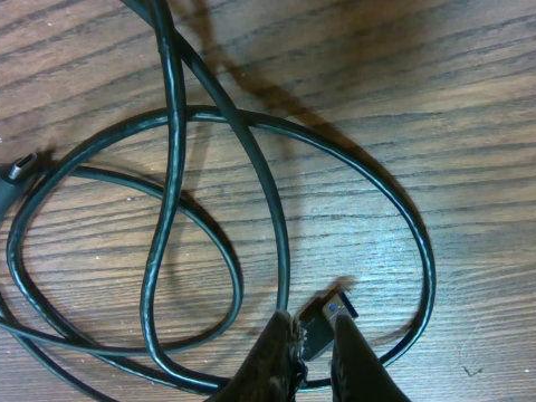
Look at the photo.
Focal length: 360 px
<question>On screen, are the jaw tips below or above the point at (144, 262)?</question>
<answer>The jaw tips appear below the point at (144, 262) in the photo.</answer>
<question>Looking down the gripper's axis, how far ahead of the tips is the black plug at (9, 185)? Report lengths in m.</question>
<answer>Approximately 0.045 metres.</answer>
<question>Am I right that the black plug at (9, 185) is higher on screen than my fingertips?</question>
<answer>Yes.</answer>
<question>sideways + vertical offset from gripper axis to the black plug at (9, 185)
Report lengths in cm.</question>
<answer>Go 11.0 centimetres to the left and 2.3 centimetres up.</answer>
